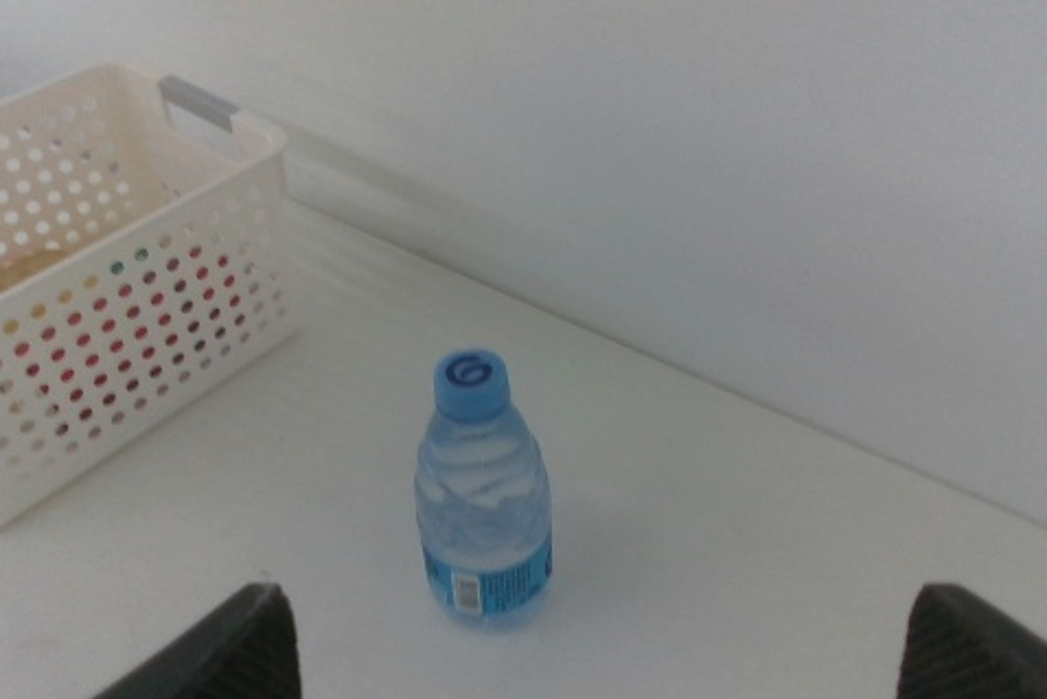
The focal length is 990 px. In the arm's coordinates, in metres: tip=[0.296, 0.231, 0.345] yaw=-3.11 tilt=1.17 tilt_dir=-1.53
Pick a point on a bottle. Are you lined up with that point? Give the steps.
Bottle: pixel (480, 480)
Where the gripper would land if lowered vertically: below the picture
Error right in the picture ≈ -0.037 m
Error up in the picture ≈ 0.225 m
Picture right, in the arm's axes = (cos(yaw), sin(yaw)) = (cos(-3.11), sin(-3.11)) = (-1.000, -0.032)
Picture up, in the arm's axes = (-sin(yaw), cos(yaw)) = (0.032, -1.000)
Move = error right × picture right + error up × picture up = -0.037 × (-1.000, -0.032) + 0.225 × (0.032, -1.000) = (0.044, -0.224) m
Target = tip + move = (0.296, 0.231) + (0.044, -0.224) = (0.340, 0.007) m
Distance to move = √(0.044² + (-0.224)²) = 0.228 m
Lined up (within 0.02 m)? 0.228 ≥ 0.02, so no
